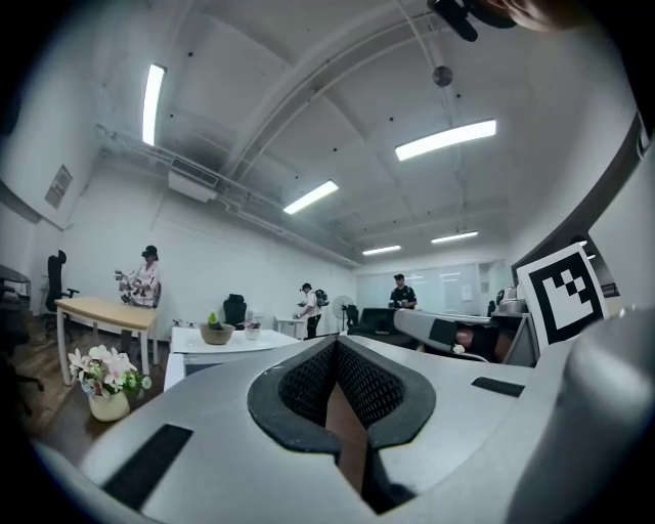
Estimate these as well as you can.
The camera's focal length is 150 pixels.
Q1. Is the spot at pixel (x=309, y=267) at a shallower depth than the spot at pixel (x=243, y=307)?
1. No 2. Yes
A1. 1

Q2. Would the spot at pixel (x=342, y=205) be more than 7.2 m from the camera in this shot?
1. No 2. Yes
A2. 1

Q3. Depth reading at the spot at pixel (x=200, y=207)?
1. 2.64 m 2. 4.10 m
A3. 1

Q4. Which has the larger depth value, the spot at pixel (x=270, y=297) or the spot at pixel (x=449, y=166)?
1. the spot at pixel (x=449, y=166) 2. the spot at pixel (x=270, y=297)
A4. 2

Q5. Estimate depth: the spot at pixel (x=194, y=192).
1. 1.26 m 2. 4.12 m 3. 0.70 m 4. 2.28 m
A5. 4

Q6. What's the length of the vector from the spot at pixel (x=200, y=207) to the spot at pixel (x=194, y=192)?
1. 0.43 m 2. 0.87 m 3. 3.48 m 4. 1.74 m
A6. 1

